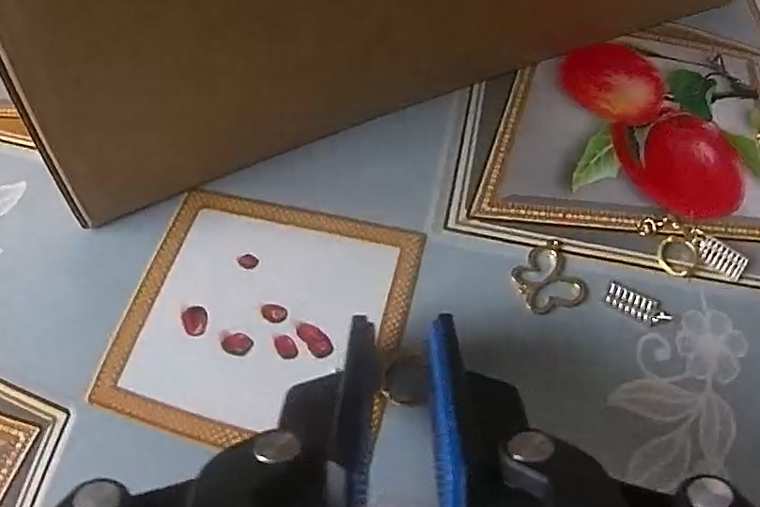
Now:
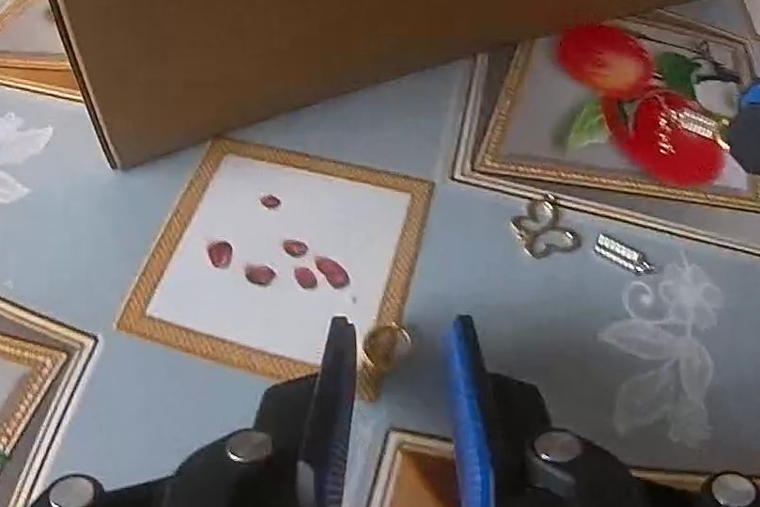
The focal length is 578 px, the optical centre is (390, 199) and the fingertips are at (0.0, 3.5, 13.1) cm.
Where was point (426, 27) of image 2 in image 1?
[414, 59]
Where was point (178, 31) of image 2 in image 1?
[135, 79]
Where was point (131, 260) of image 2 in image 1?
[102, 327]
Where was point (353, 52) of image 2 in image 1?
[334, 91]
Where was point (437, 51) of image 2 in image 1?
[428, 83]
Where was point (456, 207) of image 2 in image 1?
[449, 260]
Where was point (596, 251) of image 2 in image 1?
[607, 302]
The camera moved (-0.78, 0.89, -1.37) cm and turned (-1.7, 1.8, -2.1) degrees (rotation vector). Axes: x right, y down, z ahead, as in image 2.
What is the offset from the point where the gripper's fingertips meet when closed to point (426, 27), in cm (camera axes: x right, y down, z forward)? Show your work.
Same point in image 1: (414, 59)
Lens distortion: small
Without the rotation = (414, 59) rotated by (1.7, -1.8, 2.1) degrees = (401, 42)
Disparity in x = 401 − 426 = -25 px
Pixels from centre = 401 − 390 = 11 px
Depth = (focal length × move right − pixels from centre × move ahead) ÷ disparity = (578 × (-0.78) − 11 × (-1.37)) ÷ (-25) = (-450.84 − (-15.07)) ÷ (-25) = -435.77 ÷ (-25) = 17.4 cm
Right of the camera = (x − centre x) × depth ÷ focal length = (426 − 390) × 17.4 ÷ 578 = 1.1 cm
Down from the camera = (y − centre y) × depth ÷ focal length = (27 − 199) × 17.4 ÷ 578 = -5.2 cm
From the fingertips = (right, down, depth) − fingertips = (1.1, -5.2, 17.4) − (0.0, 3.5, 13.1) = (1.1, -8.7, 4.3) cm
Between the fingers? no
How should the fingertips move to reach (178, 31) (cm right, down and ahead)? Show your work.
Same point in image 1: (135, 79)
Lens distortion: large, but it mostly cancels out here
Without the rotation = (135, 79) rotated by (1.7, -1.8, 2.1) degrees = (116, 49)
Disparity in x = 116 − 178 = -62 px
Pixels from centre = 116 − 390 = -274 px
Depth = (focal length × move right − pixels from centre × move ahead) ÷ disparity = (578 × (-0.78) − (-274) × (-1.37)) ÷ (-62) = (-450.84 − 375.38) ÷ (-62) = -826.22 ÷ (-62) = 13.3 cm
Right of the camera ≈ -5.3 cm
Down from the camera ≈ -4.2 cm
From the fingertips = (right, down, depth) − fingertips = (-5.3, -4.2, 13.3) − (0.0, 3.5, 13.1) = (-5.3, -7.7, 0.2) cm
Between the fingers? no
